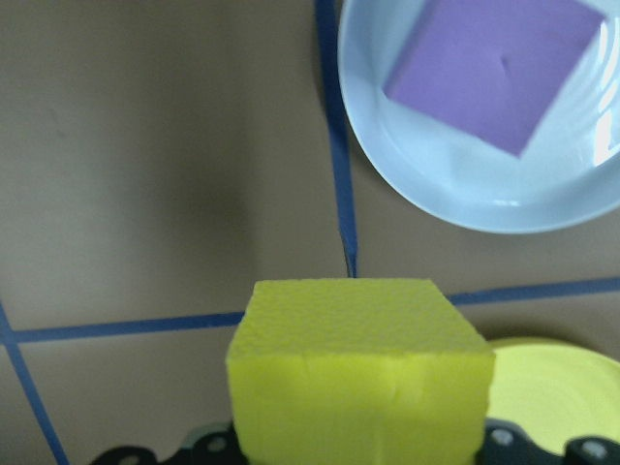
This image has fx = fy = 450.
> For this image, determine the depth of the yellow block at 358,364. I need it in meters.
0.104 m
> How much distance separates the camera from the surface at 478,117 (meters)?
0.244 m
> Can you tell how far the surface at 588,342 is from the camera (meters)?
0.305 m
> Depth check: is the surface at 547,34 in front of the surface at 578,359 from the camera's point of view?
Yes
